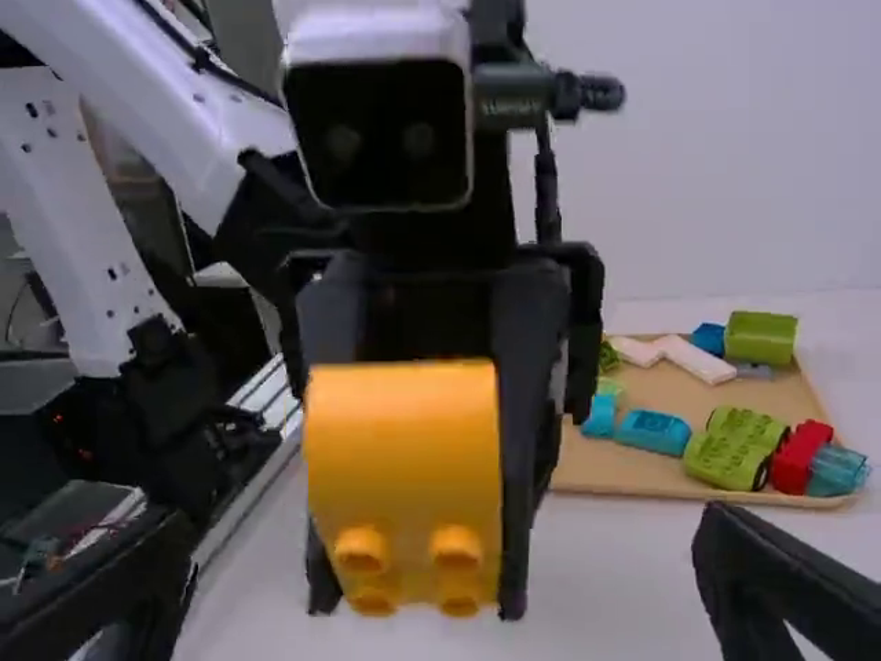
Q1. Is the fingertip distance to the block at (404, 475) shorter than 4 centimetres? True or false?
A1. True.

